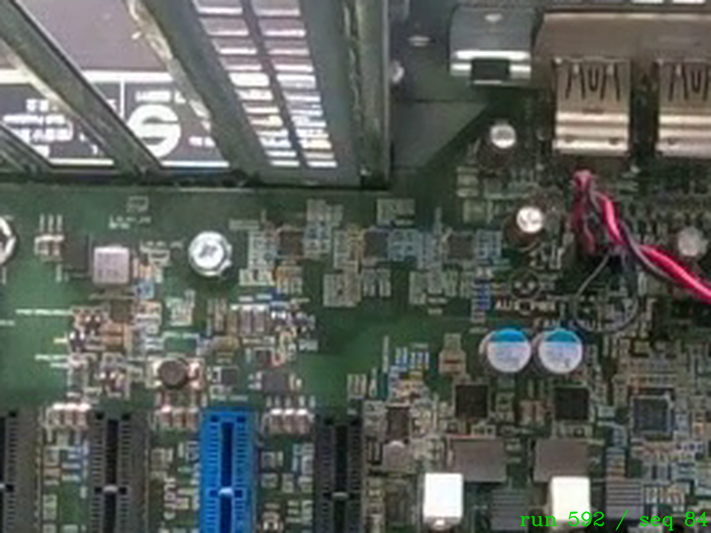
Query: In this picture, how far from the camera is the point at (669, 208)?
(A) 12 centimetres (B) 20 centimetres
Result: (B)
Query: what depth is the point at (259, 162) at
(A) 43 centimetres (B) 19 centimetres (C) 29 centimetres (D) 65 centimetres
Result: (B)
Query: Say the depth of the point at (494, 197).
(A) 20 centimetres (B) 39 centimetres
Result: (A)
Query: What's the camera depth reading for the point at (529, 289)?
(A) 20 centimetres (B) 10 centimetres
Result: (A)
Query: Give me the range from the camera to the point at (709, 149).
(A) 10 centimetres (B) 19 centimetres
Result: (B)
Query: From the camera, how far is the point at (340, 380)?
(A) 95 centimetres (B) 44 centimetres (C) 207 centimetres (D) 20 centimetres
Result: (D)
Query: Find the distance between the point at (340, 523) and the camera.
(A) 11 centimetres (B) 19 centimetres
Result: (B)
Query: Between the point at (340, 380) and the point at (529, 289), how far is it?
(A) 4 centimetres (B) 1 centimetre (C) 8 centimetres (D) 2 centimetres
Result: (A)
